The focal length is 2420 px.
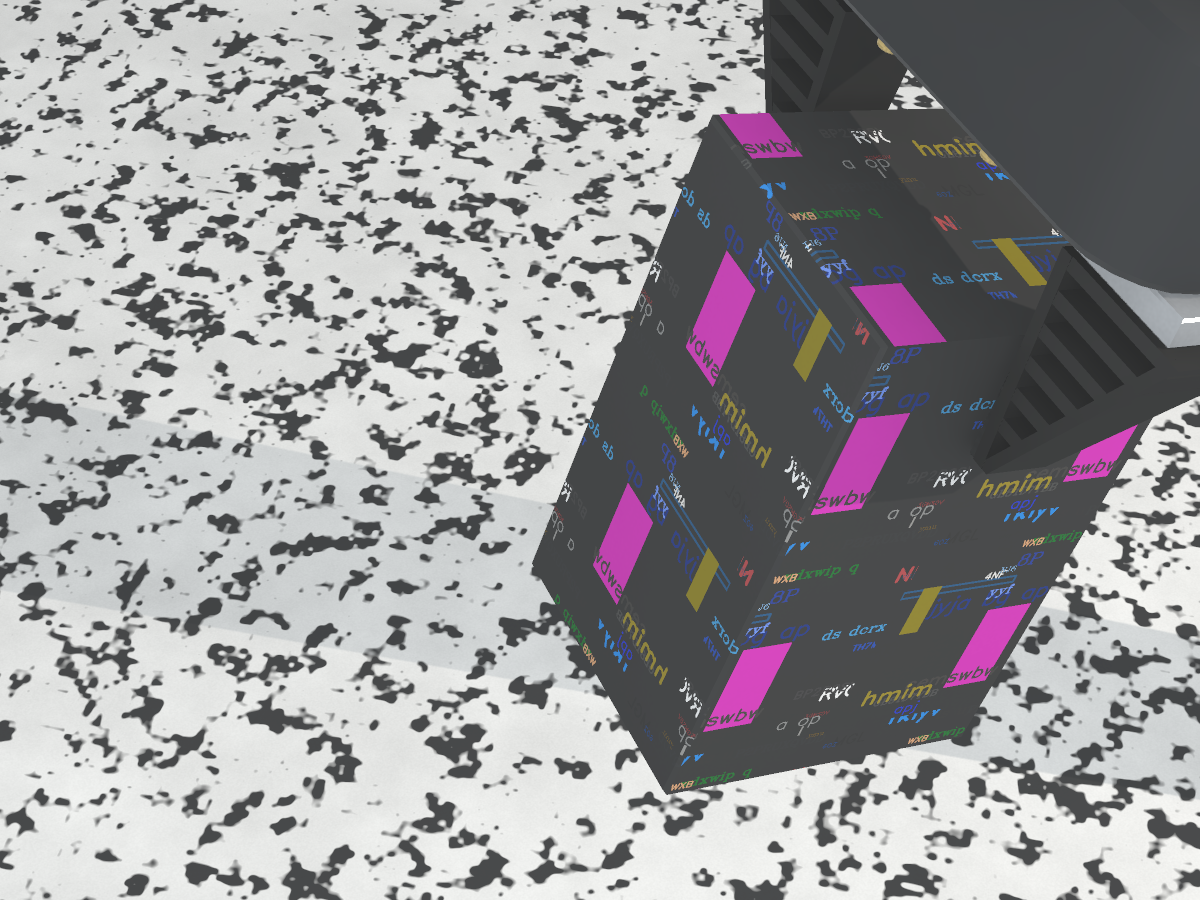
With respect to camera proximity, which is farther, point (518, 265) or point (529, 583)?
point (518, 265)

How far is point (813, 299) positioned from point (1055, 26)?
0.063 m

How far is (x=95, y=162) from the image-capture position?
3.656ft

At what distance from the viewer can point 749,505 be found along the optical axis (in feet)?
1.445

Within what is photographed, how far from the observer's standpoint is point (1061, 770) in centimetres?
85.6

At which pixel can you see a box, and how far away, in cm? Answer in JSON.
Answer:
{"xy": [817, 453], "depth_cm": 42.1}

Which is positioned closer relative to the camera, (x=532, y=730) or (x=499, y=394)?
(x=532, y=730)

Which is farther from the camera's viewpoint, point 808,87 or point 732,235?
point 808,87

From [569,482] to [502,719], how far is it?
386 mm

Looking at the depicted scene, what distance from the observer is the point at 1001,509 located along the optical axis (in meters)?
0.456

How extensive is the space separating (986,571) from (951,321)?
0.073 m

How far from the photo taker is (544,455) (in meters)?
0.973

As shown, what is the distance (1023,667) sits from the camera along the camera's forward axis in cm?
89.2

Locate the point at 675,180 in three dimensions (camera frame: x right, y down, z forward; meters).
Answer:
(0.035, -0.123, 1.110)

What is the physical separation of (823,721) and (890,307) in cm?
10.6

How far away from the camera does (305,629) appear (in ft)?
2.958

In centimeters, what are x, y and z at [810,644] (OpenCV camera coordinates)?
(4.0, 3.7, 46.0)

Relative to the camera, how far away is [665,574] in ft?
1.533
